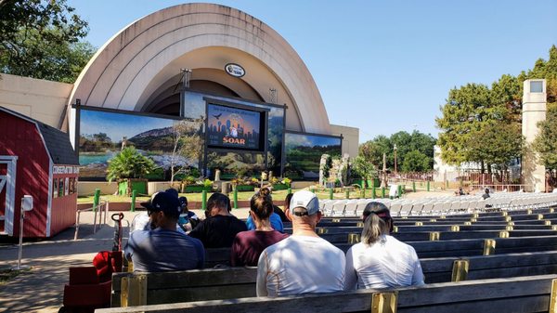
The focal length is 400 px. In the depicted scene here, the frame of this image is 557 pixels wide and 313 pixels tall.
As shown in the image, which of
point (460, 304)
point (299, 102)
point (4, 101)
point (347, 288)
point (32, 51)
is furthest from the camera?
point (299, 102)

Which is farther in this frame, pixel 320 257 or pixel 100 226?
pixel 100 226

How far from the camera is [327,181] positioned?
3416 centimetres

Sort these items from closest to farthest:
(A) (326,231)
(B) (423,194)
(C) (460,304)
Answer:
(C) (460,304) → (A) (326,231) → (B) (423,194)

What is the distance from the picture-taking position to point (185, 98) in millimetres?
31188

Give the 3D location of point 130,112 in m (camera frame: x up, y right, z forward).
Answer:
(2.99, -10.15, 27.66)

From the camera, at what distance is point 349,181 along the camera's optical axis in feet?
117

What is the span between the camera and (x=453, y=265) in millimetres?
3248

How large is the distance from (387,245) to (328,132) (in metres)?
41.9

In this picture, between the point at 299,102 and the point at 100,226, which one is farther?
the point at 299,102

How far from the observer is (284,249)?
249 cm

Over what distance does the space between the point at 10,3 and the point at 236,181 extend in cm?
2118

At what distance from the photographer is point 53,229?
437 inches

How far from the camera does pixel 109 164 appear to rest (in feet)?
84.8

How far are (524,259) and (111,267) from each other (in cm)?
423

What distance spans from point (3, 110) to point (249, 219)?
28.6 feet

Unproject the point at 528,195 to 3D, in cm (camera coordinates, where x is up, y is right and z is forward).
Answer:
(-192, 1230, 1983)

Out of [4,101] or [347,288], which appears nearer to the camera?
[347,288]

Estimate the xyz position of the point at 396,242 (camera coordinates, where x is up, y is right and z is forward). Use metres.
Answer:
(-0.62, 0.85, 2.91)

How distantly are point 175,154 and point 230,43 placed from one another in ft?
39.2

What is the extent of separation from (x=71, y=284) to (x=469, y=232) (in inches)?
208

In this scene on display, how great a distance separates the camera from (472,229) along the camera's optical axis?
261 inches

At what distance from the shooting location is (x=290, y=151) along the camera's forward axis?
39812 millimetres
